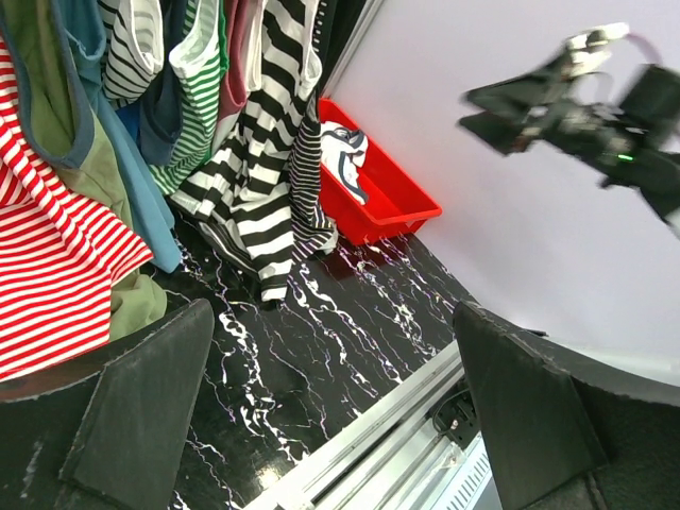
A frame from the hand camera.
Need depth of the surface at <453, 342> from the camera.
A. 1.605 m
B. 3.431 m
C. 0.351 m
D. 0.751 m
D
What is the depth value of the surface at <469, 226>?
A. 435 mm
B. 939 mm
B
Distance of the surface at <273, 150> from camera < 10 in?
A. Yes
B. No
B
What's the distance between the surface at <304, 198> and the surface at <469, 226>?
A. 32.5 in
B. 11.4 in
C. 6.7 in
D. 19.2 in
D
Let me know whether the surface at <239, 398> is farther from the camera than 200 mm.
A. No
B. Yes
B
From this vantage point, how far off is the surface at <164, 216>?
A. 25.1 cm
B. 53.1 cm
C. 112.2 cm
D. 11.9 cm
B
